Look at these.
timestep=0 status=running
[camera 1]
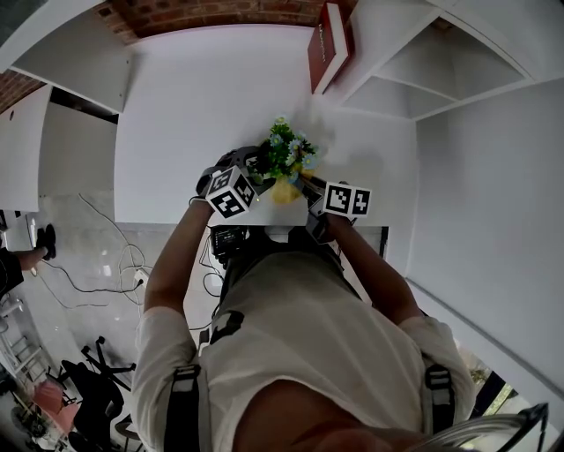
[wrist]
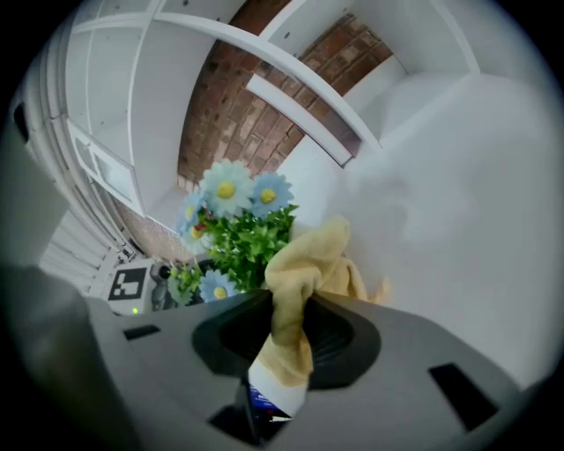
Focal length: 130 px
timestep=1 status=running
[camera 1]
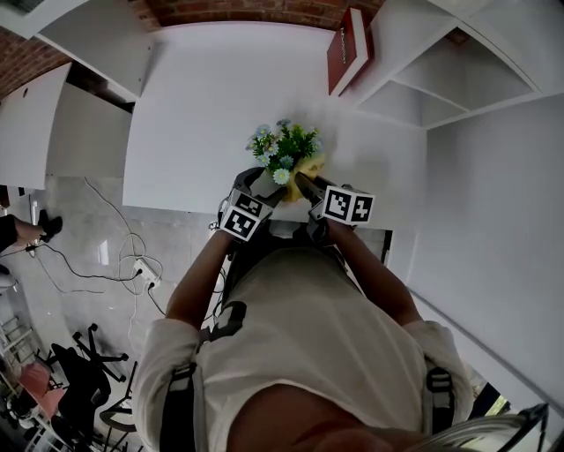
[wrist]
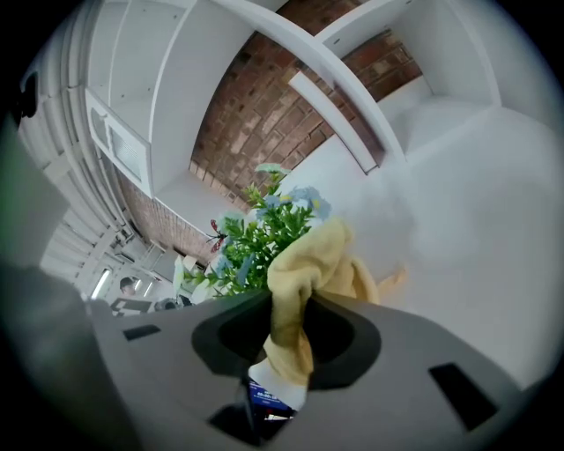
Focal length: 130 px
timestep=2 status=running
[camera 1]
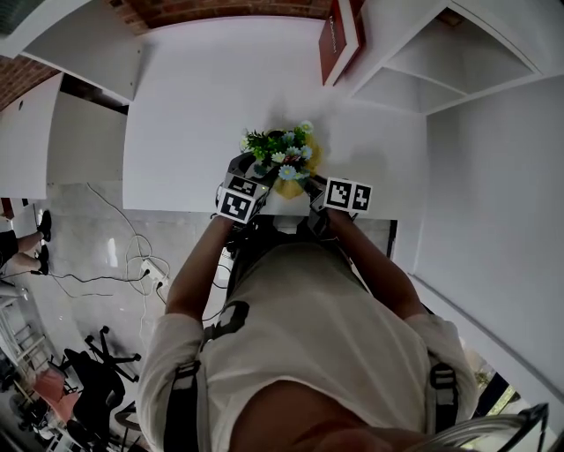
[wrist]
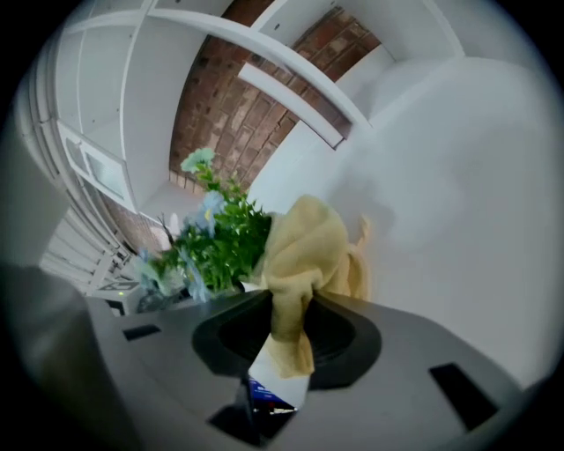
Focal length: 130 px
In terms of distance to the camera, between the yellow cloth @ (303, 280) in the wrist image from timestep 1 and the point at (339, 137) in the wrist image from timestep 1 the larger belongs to the point at (339, 137) in the wrist image from timestep 1.
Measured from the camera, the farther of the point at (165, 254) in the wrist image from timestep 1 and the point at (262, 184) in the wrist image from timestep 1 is the point at (165, 254) in the wrist image from timestep 1.
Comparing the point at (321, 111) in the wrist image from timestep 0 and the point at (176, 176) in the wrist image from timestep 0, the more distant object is the point at (176, 176) in the wrist image from timestep 0.
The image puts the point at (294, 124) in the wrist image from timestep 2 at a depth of 43.5 centimeters.
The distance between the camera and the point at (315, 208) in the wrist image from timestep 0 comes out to 29.0 centimeters.
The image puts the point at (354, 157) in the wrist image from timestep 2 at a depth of 20.4 centimeters.
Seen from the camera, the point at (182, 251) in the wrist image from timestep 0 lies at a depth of 154.5 centimeters.
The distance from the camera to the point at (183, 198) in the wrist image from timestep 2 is 60.1 centimeters.
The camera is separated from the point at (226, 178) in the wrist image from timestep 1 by 70.1 centimeters.
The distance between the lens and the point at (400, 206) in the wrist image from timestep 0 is 13.3 centimeters.
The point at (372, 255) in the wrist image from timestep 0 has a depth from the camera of 14.1 centimeters.
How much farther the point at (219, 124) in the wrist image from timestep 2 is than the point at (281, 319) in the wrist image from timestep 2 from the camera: 34.8 centimeters.
